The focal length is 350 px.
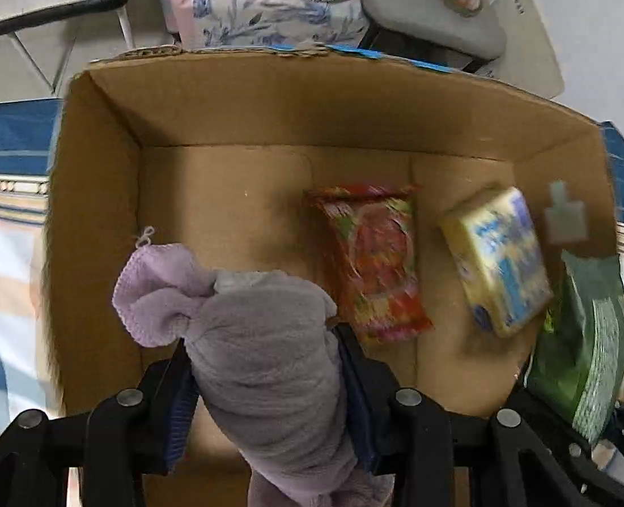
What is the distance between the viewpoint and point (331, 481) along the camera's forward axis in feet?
0.299

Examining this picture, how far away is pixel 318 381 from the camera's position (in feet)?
0.298

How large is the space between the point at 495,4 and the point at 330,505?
1.105 meters

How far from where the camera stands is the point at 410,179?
0.820ft

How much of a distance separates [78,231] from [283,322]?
102 mm

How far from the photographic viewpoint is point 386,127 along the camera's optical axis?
0.676 feet

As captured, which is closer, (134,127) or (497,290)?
(134,127)

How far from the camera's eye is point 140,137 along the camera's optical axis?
18.7 centimetres

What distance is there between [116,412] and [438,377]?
24.4 centimetres

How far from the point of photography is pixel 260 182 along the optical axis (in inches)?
8.82

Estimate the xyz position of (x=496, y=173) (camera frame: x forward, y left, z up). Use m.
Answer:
(0.271, -0.165, 0.068)

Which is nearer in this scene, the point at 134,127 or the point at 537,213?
the point at 134,127

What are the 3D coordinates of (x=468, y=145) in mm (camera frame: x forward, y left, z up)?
(236, -121, 79)

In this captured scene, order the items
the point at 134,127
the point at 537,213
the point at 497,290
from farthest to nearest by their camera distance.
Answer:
the point at 537,213 → the point at 497,290 → the point at 134,127

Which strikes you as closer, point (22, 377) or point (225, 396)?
point (225, 396)

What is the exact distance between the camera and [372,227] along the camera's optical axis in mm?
216

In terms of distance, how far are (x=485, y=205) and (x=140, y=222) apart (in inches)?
9.06

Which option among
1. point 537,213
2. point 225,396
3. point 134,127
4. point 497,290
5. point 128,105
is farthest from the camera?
point 537,213

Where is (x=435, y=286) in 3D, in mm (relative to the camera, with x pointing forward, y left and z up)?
(251, -94, -25)

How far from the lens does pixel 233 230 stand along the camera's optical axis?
0.719 feet

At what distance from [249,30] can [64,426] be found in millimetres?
902

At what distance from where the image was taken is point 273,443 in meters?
0.086

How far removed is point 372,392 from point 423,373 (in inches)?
7.37
